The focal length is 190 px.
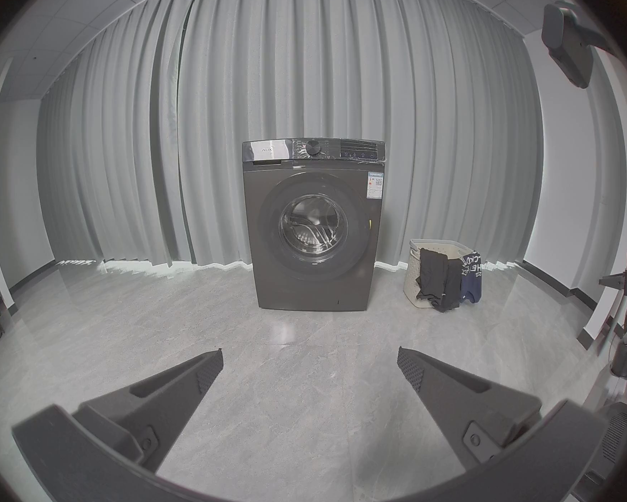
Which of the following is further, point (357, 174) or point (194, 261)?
point (194, 261)

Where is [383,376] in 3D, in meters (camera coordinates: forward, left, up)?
(0.606, -0.272, -0.481)

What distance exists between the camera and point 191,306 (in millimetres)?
968

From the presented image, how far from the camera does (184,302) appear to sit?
0.997 meters

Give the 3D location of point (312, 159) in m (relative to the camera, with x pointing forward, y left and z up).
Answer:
(0.693, 0.004, 0.360)

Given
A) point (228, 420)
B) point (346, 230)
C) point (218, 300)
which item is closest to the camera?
point (228, 420)

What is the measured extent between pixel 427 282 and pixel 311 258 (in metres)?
0.608

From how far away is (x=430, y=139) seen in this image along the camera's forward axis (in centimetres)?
111.4

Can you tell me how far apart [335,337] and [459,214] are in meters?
1.432

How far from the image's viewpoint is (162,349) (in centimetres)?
64.8

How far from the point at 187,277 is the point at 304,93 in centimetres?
162.0

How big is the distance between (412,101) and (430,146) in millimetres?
349

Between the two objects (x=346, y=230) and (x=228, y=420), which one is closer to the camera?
(x=228, y=420)

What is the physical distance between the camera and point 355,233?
2.549 feet

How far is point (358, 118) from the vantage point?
1115 mm

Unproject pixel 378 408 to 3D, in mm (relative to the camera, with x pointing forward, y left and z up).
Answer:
(489, -225, -528)

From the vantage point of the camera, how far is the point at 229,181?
1.260 meters

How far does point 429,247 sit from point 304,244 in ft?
2.719

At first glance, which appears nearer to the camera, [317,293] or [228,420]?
[228,420]

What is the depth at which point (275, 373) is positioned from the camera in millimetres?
628

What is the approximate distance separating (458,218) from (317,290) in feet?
4.491

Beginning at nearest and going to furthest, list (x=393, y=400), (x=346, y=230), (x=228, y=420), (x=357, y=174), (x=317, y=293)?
(x=228, y=420) < (x=393, y=400) < (x=357, y=174) < (x=346, y=230) < (x=317, y=293)

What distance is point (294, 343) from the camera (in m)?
0.774
